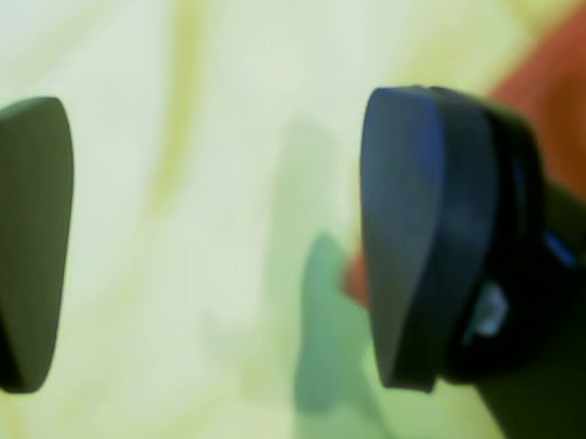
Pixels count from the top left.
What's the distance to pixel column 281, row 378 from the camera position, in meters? I'd estimate 0.213 meters.
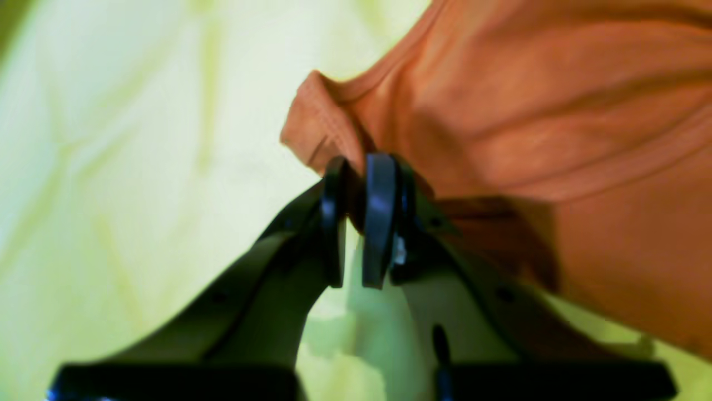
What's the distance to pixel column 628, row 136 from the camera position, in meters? I'd estimate 0.108 meters.
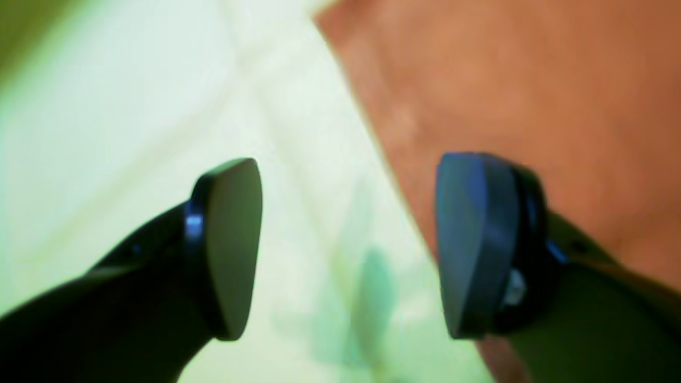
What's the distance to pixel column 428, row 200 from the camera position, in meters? I'd estimate 0.197 meters.
